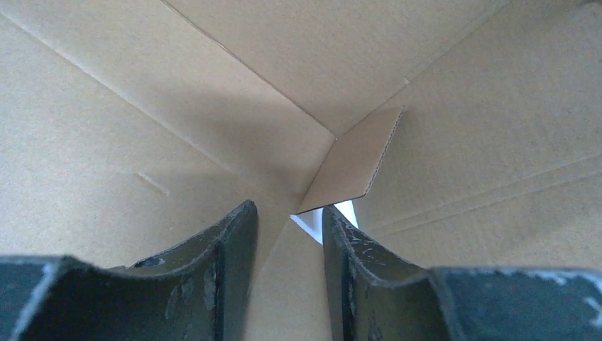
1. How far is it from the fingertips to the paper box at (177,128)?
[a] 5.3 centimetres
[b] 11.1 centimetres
[b] 11.1 centimetres
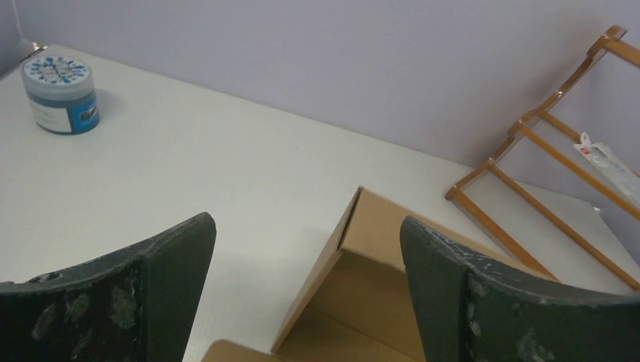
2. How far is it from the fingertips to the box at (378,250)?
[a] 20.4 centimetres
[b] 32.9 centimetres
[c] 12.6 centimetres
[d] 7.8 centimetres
[d] 7.8 centimetres
